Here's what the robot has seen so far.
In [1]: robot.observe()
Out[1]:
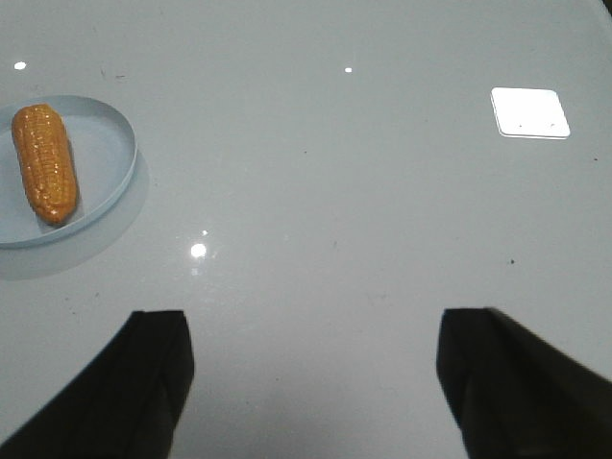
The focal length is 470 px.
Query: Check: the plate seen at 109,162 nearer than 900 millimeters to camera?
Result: Yep.
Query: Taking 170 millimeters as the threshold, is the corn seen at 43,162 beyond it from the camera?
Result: Yep.
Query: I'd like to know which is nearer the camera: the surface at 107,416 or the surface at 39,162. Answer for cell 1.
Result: It's the surface at 107,416.
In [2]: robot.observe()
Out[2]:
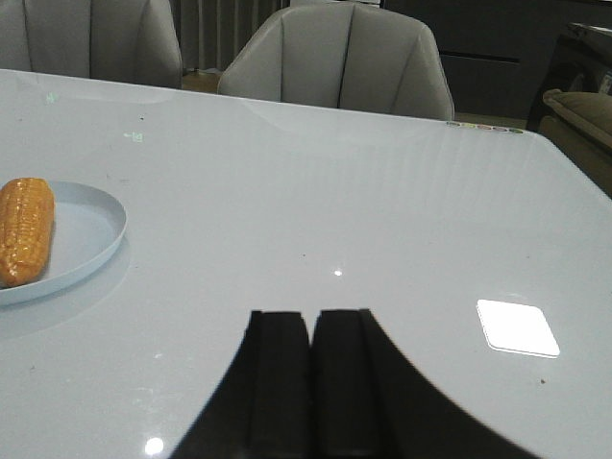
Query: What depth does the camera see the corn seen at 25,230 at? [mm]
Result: About 382 millimeters.
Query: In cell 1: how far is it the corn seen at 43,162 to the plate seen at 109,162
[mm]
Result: Looks like 63 millimeters.
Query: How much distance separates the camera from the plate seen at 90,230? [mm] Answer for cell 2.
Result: 455 millimeters from the camera.
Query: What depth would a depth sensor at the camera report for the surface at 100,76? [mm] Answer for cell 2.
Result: Depth: 1139 millimeters.
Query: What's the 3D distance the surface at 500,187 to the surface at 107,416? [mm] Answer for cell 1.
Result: Approximately 440 millimeters.
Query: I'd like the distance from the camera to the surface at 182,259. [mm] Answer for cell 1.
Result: 407 millimeters, roughly.
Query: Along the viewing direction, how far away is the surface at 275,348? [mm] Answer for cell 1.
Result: It's 363 millimeters away.
